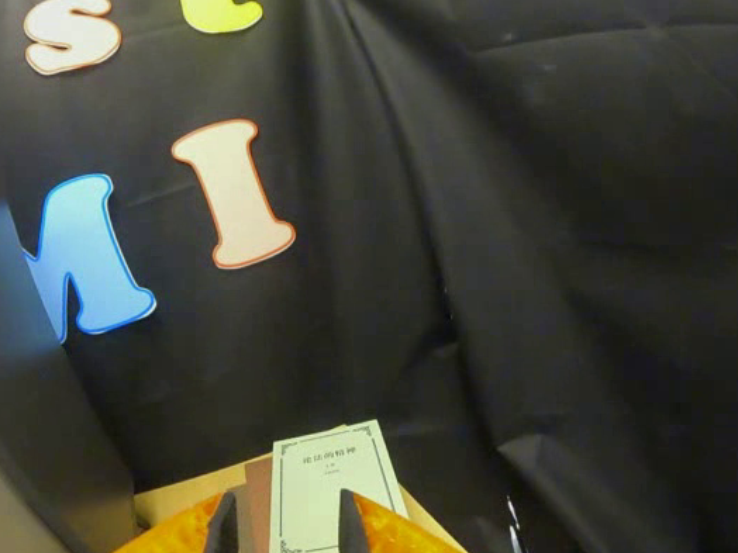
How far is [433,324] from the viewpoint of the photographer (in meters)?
0.895

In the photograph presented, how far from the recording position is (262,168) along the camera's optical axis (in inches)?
33.25

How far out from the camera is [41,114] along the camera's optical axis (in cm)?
60.2

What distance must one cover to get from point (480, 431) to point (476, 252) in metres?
0.416

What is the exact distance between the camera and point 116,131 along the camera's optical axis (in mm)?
688

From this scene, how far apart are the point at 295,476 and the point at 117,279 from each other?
47.9cm

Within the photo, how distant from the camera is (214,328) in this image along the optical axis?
2.598ft

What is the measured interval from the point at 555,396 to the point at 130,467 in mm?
816

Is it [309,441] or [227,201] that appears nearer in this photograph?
[309,441]

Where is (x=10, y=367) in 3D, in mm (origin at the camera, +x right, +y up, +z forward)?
(-341, -95, 321)

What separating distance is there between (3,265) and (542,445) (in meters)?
0.908

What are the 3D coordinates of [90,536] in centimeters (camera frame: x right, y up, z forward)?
(-26.1, -29.0, 30.4)

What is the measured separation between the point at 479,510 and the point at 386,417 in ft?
1.173

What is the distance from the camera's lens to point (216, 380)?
2.594ft

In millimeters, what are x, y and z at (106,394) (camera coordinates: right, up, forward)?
(-468, -240, 680)

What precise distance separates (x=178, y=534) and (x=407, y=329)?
0.815 m

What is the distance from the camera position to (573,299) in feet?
2.274

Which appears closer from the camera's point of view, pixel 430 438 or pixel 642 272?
pixel 642 272

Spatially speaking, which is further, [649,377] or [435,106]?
[435,106]

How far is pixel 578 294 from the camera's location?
0.687 meters

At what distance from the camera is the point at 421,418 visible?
3.026 ft
